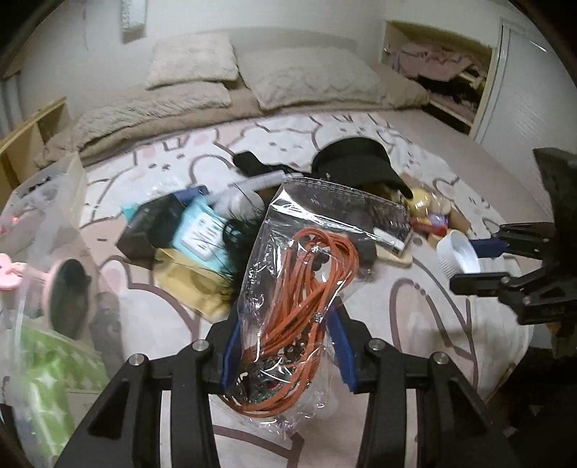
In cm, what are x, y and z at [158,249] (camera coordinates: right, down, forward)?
(-18.0, 0.3, 27.7)

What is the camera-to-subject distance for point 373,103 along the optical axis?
83.5cm

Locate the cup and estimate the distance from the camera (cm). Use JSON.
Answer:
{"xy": [458, 257], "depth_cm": 14.4}

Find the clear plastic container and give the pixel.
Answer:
[40,288]

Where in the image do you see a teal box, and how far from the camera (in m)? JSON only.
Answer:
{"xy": [202, 230], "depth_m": 0.324}

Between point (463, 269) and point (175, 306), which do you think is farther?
point (175, 306)

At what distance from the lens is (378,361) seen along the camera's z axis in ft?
0.231

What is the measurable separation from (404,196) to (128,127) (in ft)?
2.735

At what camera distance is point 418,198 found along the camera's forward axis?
36.0 cm

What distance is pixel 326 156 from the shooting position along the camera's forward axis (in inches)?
16.05

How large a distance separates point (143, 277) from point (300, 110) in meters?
0.793

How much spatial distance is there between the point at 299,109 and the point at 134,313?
851 millimetres

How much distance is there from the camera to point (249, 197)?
0.319m

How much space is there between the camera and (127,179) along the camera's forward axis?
1.542 feet

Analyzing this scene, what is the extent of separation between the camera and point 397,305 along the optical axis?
28.5 centimetres

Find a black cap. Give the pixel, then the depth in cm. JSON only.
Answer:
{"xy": [361, 162], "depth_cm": 34.4}

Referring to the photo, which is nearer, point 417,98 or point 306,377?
point 306,377

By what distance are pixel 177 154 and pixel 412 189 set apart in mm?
597

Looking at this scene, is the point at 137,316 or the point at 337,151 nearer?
the point at 137,316

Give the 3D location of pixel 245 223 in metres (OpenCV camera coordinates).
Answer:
(-0.053, -0.031, 0.283)

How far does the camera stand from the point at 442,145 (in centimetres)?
67.3
